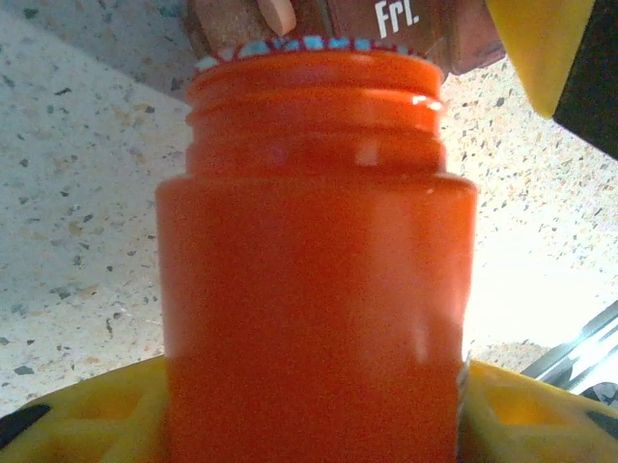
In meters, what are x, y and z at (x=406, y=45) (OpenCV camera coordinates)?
(0.023, -0.043, 0.087)

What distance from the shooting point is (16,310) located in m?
0.098

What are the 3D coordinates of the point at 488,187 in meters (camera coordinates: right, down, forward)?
(0.074, -0.018, 0.154)

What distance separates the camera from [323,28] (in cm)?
8.0

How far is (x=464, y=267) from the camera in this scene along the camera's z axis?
0.058 m

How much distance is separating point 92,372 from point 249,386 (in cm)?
9.0

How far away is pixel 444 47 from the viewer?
0.091 meters

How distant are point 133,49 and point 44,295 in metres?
0.068

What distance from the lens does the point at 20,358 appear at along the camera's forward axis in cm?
10.4

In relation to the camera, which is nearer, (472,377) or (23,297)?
(472,377)

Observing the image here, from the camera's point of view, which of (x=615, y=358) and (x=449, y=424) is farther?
(x=615, y=358)

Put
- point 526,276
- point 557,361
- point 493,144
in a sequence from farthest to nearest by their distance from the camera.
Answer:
point 557,361 > point 526,276 > point 493,144

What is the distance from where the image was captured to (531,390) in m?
0.066

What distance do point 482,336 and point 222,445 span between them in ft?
0.608

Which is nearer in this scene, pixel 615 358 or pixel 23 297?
pixel 23 297

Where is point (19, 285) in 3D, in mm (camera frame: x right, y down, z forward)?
(-75, 14, 96)

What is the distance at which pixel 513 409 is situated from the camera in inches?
2.61

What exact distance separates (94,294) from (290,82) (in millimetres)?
89

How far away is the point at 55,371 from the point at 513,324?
21.6 centimetres

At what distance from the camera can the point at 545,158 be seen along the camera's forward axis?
16.1 cm

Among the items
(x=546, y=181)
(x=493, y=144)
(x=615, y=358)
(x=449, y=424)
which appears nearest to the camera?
(x=449, y=424)

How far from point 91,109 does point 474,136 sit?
124 mm

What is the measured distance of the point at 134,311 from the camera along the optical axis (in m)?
0.112
